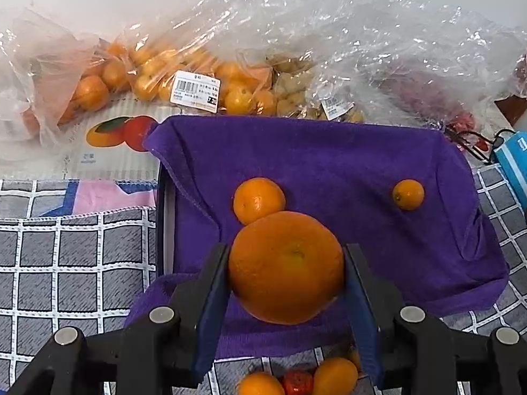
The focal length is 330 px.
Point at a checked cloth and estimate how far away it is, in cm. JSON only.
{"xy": [23, 279], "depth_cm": 20.0}
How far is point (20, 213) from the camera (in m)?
0.23
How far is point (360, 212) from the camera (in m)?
0.32
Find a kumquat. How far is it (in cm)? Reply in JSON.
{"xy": [408, 194], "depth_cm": 31.6}
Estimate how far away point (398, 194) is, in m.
0.32
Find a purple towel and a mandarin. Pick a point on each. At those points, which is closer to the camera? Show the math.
Purple towel: pixel (344, 168), depth: about 34.8 cm
Mandarin: pixel (258, 201), depth: about 26.1 cm
Compare the depths: 26.1 < 34.8
Closer to the camera: mandarin
